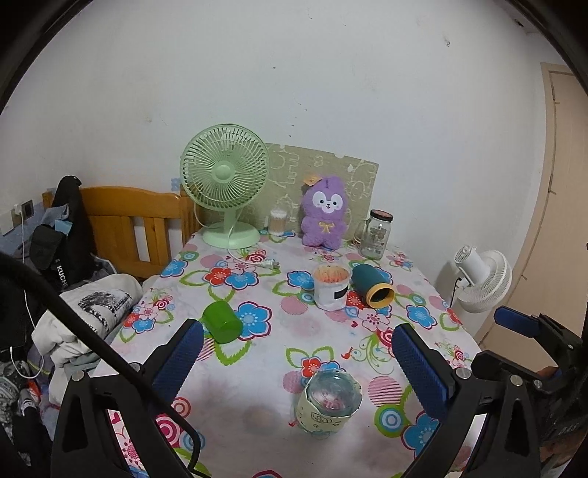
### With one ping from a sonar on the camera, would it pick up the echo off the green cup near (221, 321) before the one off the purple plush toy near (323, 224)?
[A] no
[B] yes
B

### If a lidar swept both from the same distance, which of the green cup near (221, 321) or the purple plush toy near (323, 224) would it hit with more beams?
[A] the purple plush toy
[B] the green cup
A

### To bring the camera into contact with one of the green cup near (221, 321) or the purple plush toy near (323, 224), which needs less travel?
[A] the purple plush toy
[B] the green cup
B

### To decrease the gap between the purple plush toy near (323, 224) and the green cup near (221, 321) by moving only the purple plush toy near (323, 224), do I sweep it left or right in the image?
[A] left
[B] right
A

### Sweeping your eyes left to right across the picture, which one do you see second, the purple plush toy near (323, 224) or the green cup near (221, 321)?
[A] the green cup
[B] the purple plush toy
B

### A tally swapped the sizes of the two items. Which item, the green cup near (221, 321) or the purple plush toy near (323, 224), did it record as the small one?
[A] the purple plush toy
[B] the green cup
A

